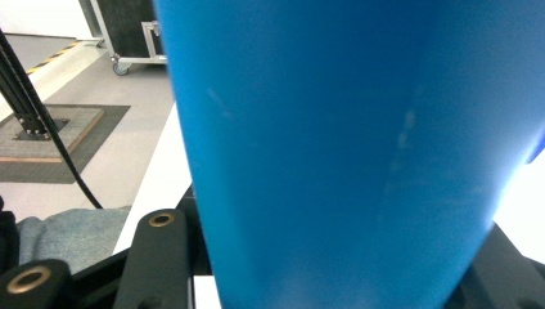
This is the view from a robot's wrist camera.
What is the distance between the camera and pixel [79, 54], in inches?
77.5 inches.
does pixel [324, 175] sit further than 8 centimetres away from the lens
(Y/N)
N.
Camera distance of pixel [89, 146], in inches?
48.9 inches.
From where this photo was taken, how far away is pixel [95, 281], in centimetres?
6.9 centimetres.
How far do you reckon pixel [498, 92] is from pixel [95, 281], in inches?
3.5 inches.
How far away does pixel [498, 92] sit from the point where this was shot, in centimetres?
3.7 centimetres.
